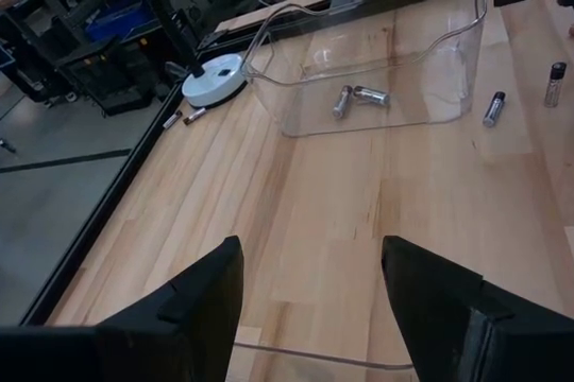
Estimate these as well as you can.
Laterally, the small silver battery at (367,94) lies away from the gripper tips by 86 mm right.
Measured from the fingertips, the dark Duracell battery at (558,68) is 338 mm away.
Depth-wise, along the approach, the small silver battery at (367,94) lies in front of the fingers by 286 mm.
To be aimed dead at the small silver battery at (367,94), I should move in my camera view up.
